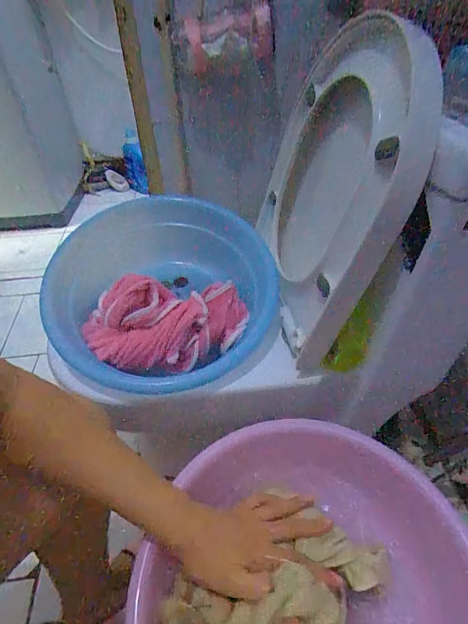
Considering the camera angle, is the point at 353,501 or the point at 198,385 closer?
the point at 353,501

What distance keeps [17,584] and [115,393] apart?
463mm

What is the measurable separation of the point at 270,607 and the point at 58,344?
42.2 centimetres

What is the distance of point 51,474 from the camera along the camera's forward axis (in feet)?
1.15

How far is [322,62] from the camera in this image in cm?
26.8

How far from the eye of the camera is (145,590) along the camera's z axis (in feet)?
1.15

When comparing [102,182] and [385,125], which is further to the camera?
[102,182]

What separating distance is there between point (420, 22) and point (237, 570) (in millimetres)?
504

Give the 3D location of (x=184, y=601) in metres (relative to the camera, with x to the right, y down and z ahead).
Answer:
(-0.047, 0.276, 0.341)

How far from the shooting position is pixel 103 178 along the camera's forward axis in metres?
0.56

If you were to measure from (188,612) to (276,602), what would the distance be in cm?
9.1

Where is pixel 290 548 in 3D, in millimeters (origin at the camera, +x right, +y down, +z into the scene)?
(59, 248, 374)

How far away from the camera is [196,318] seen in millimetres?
554

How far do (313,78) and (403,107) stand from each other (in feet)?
0.59

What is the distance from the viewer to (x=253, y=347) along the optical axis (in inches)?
22.21

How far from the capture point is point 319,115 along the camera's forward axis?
395 mm

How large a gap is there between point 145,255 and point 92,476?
450 millimetres

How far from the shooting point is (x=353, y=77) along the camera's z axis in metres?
0.33

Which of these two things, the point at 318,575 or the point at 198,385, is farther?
the point at 198,385

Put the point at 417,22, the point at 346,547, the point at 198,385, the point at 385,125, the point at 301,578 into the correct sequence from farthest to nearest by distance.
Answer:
the point at 198,385 > the point at 385,125 > the point at 346,547 > the point at 301,578 > the point at 417,22

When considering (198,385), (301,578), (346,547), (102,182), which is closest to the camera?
(301,578)

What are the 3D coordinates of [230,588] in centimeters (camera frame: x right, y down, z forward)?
(-0.3, 25.7, 33.2)

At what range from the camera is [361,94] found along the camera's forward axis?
1.172 ft
